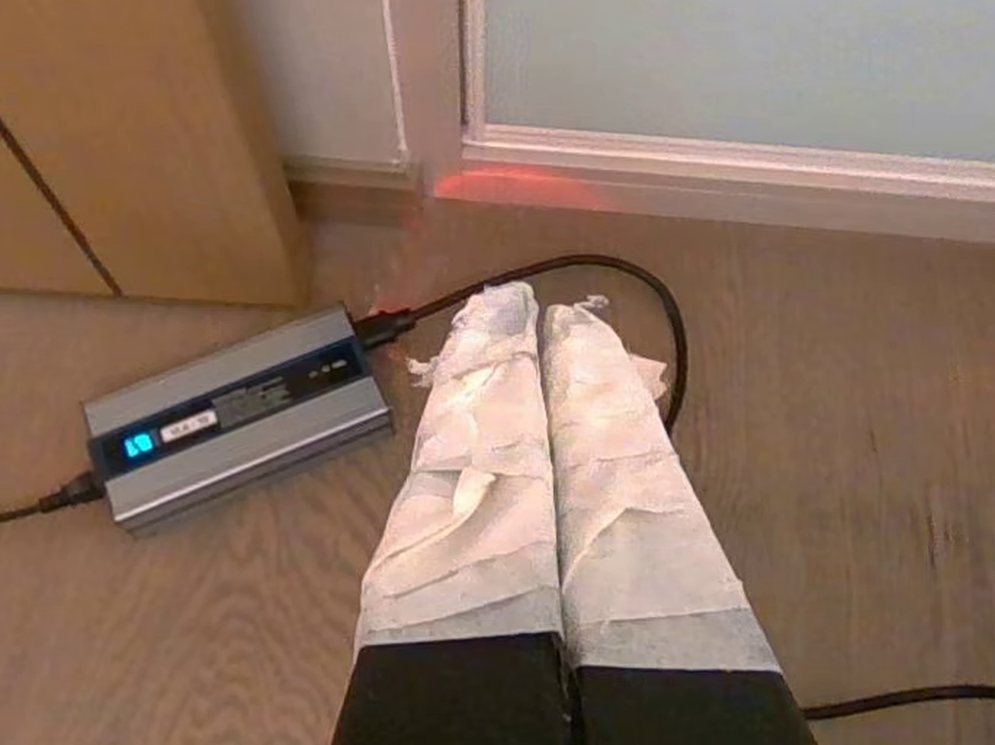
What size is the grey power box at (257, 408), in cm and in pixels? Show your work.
Actual size ~ 21.8 cm
Edge pixels: (97, 472), (368, 365)
Apparent size = sqrt((368 - 97)**2 + (472 - 365)**2) = 291 px
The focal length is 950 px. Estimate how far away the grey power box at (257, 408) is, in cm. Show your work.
Depth = focal length * actual size / apparent size = 950 * 21.8 / 291 = 71.2 cm
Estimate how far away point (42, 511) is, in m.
0.750
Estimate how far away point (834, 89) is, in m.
0.720
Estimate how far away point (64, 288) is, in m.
0.797
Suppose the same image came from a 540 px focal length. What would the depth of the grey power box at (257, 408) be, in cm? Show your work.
Depth = focal length * actual size / apparent size = 540 * 21.8 / 291 = 40.5 cm
